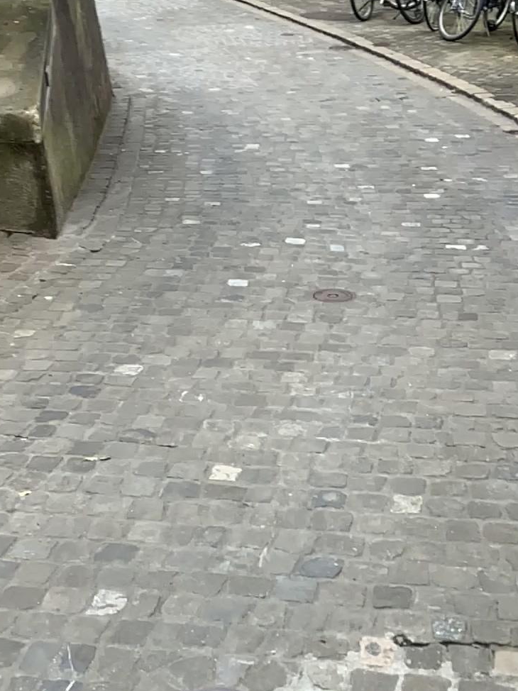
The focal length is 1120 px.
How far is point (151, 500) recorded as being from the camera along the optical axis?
118 inches

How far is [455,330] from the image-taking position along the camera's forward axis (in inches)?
165

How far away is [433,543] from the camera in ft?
9.11

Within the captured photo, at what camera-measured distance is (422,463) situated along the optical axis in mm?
3182

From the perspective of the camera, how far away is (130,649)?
7.90ft

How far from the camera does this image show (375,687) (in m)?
2.26

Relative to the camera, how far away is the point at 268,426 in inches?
135

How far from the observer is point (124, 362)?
390cm

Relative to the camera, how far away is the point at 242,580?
104 inches
